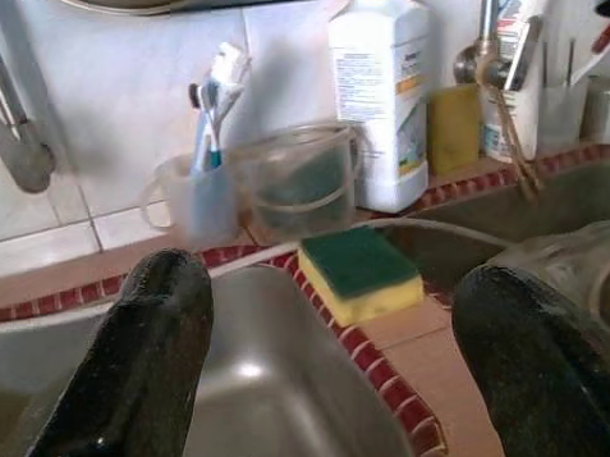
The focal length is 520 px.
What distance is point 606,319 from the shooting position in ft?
1.74

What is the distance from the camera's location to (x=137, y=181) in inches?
20.51

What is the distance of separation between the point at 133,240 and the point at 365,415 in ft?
1.03

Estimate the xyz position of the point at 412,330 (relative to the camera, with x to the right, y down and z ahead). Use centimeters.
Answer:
(7.6, 7.2, 36.4)

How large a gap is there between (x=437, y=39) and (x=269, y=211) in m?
0.29

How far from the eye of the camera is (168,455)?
0.07 m

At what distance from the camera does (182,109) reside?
20.07 inches

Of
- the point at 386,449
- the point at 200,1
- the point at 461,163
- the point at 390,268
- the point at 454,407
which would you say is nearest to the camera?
the point at 454,407

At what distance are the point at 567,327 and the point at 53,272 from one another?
0.52m

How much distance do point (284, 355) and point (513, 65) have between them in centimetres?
37.6

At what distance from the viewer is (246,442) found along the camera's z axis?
489 millimetres

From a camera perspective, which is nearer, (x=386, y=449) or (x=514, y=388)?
(x=514, y=388)

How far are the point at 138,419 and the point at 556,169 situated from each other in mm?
641

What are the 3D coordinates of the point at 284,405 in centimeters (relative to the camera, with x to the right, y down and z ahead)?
(-2.1, 17.5, 50.5)

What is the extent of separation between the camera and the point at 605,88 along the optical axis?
61.9 cm

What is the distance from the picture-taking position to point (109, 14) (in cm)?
45.5

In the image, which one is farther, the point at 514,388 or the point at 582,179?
the point at 582,179

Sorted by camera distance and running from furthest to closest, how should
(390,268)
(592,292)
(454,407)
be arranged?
(592,292) > (390,268) > (454,407)

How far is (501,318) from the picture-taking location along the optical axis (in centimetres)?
8.7

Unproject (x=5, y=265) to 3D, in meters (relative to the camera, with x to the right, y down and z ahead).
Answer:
(-0.299, 0.037, 0.505)

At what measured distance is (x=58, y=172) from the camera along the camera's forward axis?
1.607 feet

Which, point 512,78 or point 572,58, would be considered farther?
point 572,58

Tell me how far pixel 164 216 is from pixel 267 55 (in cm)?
19.5
